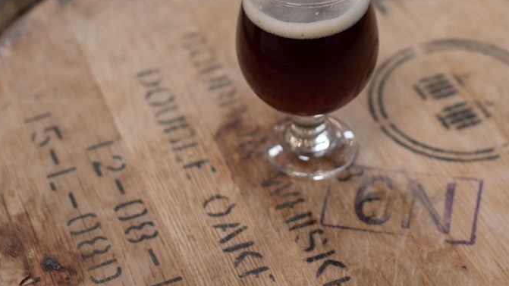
Q1. I'm curious how long the glass foot at (311, 146) is.
A1. Somewhere around 57 millimetres.

Q2. What's the length of the vector from the glass foot at (311, 146) to the glass rim at (308, 4)?
A2. Straight line: 117 millimetres.

